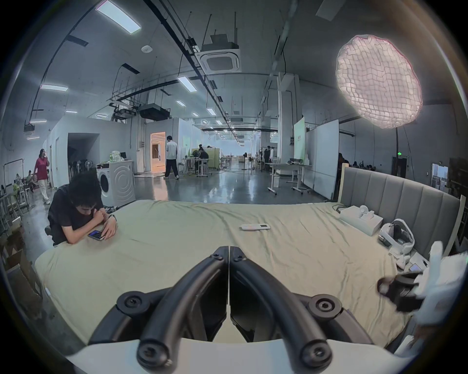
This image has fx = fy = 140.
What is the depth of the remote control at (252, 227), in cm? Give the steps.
True size ≈ 17.2 cm
Edges: (239, 228), (270, 226)
Apparent size = sqrt((270 - 239)^2 + (228 - 226)^2) = 31 px
Depth = focal length * true size / apparent size = 140 * 17.2 / 31 = 77.7 cm
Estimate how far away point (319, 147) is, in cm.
311.2
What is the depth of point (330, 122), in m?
2.401
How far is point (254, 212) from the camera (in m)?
0.942
